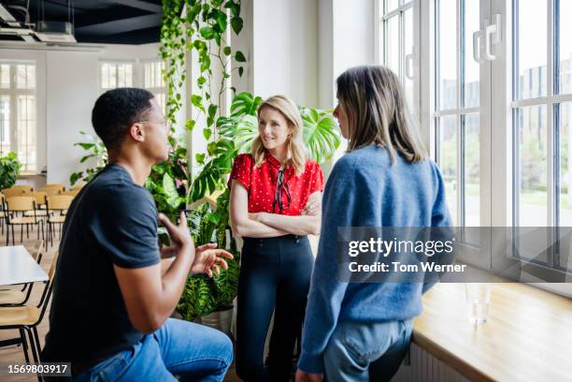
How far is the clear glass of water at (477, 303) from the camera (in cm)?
171.5
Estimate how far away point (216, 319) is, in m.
3.969
